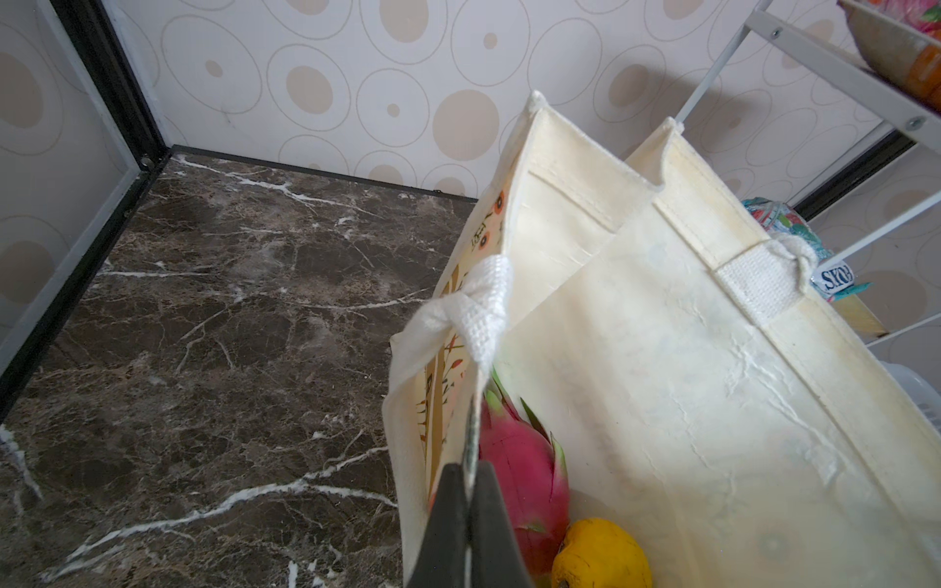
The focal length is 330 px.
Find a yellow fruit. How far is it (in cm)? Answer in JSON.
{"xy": [599, 560], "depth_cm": 23.0}
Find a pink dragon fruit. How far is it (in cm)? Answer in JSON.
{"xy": [540, 505], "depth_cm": 25.3}
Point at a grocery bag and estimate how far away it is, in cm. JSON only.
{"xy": [746, 442], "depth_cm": 20.6}
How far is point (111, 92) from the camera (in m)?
0.391
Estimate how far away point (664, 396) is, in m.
0.226
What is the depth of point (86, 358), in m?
0.291
